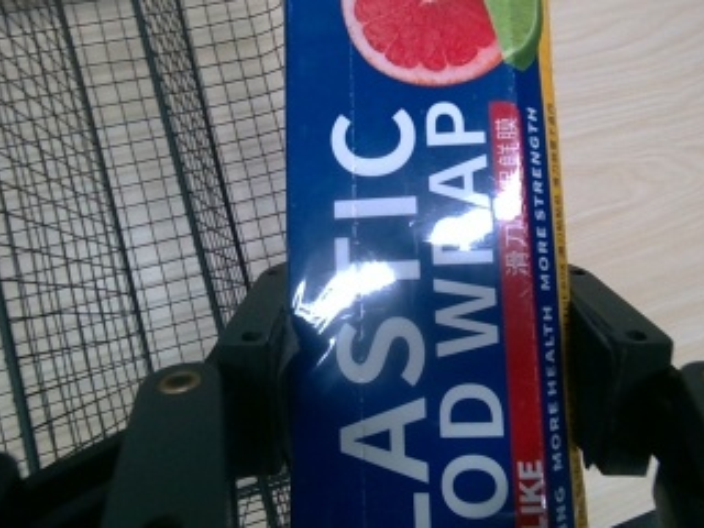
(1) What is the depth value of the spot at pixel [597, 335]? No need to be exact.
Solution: About 0.07 metres from the camera.
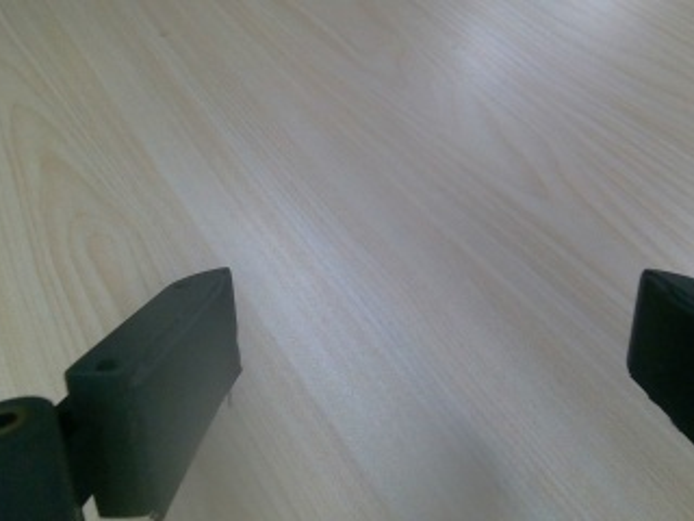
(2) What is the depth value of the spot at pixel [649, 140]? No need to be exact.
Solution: About 0.22 metres from the camera.
